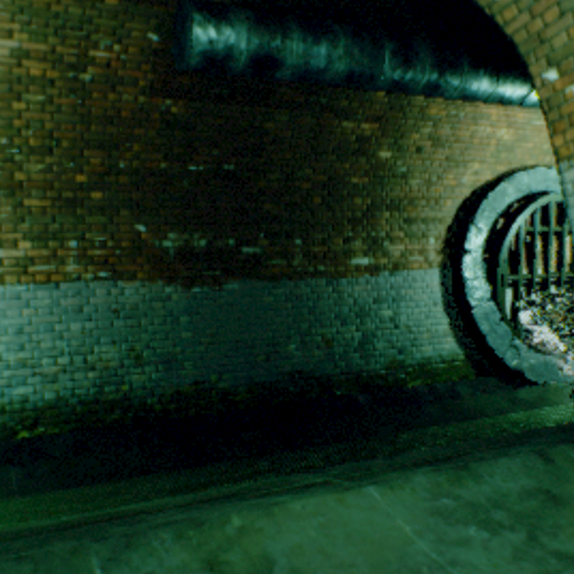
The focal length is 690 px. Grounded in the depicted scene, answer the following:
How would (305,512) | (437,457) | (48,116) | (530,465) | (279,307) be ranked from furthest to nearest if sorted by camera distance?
(279,307)
(48,116)
(437,457)
(530,465)
(305,512)

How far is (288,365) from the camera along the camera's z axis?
8788 millimetres

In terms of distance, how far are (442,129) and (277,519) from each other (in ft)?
25.5

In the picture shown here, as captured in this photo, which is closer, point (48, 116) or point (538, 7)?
point (538, 7)

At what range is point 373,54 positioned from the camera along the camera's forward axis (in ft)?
22.4

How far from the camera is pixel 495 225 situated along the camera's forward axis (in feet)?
33.4

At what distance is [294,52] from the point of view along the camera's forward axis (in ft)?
21.3

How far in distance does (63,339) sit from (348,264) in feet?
12.5

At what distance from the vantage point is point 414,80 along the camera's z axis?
714 centimetres

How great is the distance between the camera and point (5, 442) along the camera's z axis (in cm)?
722

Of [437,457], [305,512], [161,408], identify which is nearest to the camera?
[305,512]

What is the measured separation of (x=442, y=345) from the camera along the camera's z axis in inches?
388

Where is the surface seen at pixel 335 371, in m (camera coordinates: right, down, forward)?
(0.67, 1.14, 9.05)

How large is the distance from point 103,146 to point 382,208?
386 centimetres

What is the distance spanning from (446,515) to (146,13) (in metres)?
5.88

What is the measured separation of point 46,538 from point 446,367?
25.3 ft

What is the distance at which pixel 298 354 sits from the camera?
887 cm

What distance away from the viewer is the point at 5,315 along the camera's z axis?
7513mm

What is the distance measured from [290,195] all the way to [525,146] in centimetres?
398

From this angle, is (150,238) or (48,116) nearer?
(48,116)

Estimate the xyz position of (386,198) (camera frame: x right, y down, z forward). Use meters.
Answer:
(1.44, -1.24, 9.65)

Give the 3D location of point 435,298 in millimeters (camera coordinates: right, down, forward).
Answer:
(2208, 186, 9922)

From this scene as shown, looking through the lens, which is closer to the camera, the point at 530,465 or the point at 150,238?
the point at 530,465
